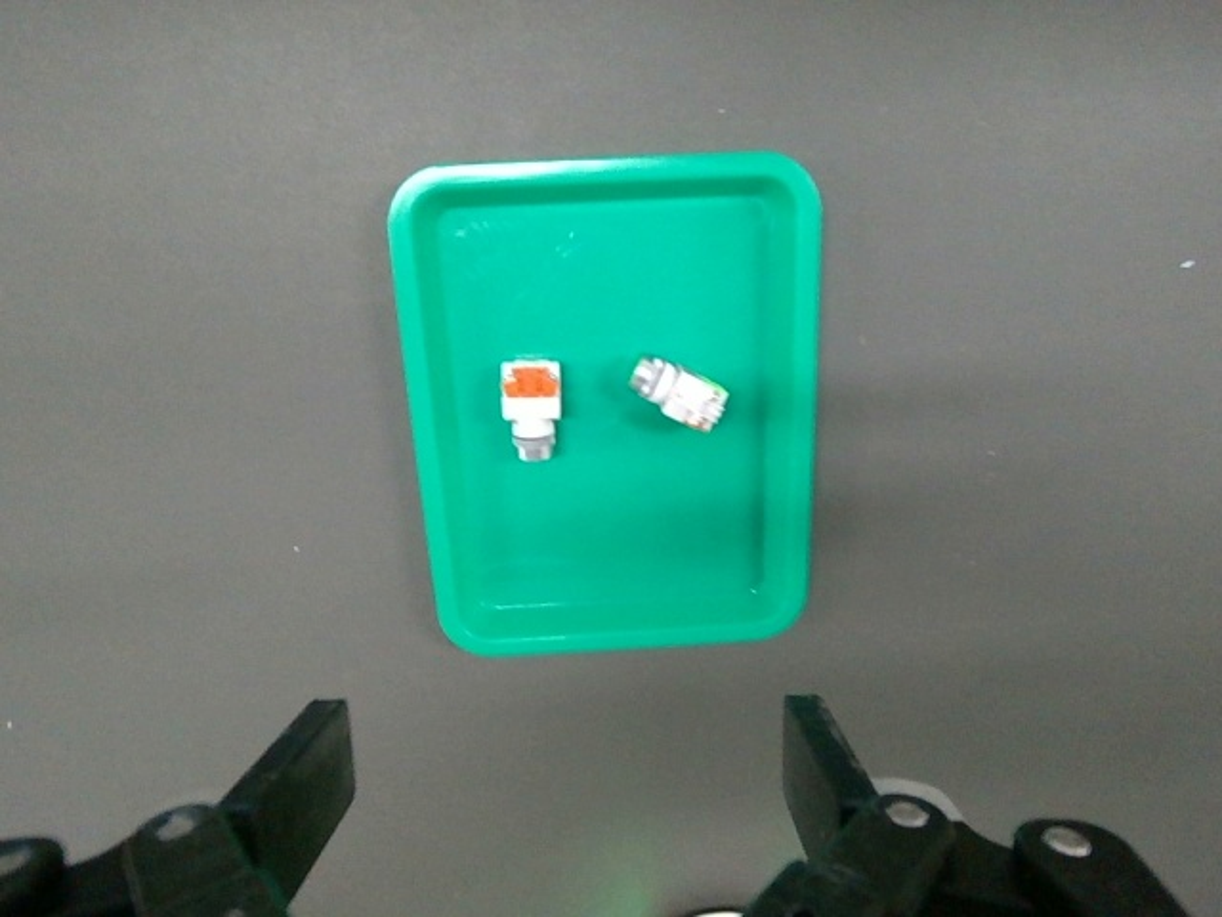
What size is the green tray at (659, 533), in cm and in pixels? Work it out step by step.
Real span ≈ 33.3 cm
Edge pixels: (602, 158), (624, 649)
Span in pixels = √((624 − 602)² + (649 − 158)²) = 491 px
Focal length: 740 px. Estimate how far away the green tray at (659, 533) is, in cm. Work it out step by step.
Depth = focal length × real span / span in pixels = 740 × 33.3 / 491 = 50.2 cm
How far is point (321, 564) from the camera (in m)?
0.539
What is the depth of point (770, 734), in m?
0.601
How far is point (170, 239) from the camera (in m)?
0.468
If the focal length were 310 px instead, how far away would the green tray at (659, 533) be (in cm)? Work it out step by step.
Depth = focal length × real span / span in pixels = 310 × 33.3 / 491 = 21.0 cm
